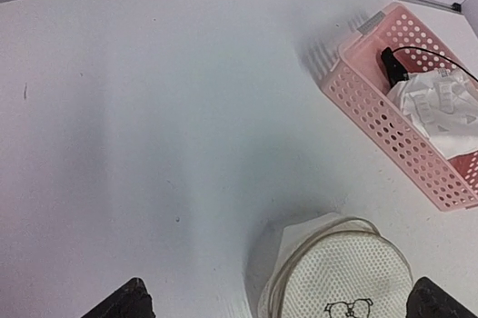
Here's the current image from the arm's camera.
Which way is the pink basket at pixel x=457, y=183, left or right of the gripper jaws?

The answer is right.

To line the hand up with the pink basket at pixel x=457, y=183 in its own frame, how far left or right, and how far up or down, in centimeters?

You'd move 22.9 cm to the right and 11.6 cm down.

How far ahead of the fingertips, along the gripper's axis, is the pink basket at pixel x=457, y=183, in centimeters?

About 24.0 cm along the axis.

